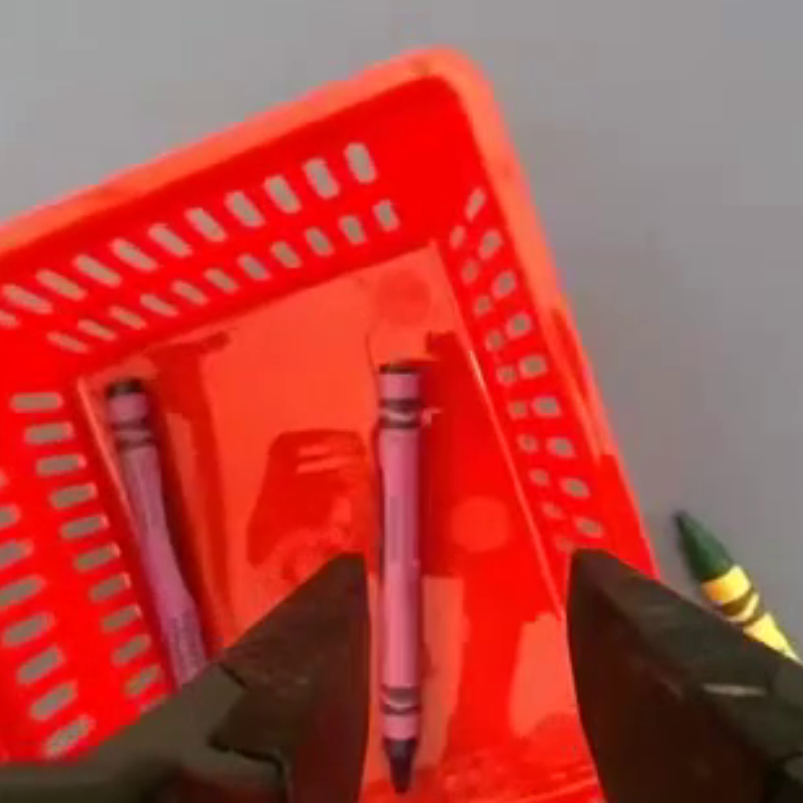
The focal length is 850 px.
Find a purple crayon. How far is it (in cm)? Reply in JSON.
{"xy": [398, 375], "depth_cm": 17.1}
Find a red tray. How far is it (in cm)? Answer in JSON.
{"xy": [318, 248], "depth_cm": 16.3}
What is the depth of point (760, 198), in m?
0.17
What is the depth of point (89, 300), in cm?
15.4
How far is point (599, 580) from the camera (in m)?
0.10
